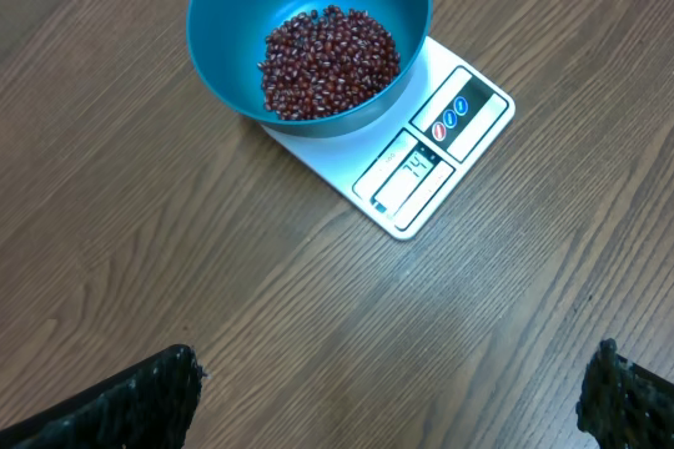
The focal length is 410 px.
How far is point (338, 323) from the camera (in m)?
0.33
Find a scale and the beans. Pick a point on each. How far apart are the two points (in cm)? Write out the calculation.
Scale: pixel (426, 157), depth ≈ 32.9 cm
Beans: pixel (328, 61), depth ≈ 31.7 cm
Offset in the image plane ≈ 10.6 cm
Depth offset = 32.9 - 31.7 = 1.2 cm
Distance = √(offset in the image plane² + depth offset²) = √(10.6² + 1.2²) = 10.7 cm
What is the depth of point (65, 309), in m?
0.35
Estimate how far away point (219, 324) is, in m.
0.33
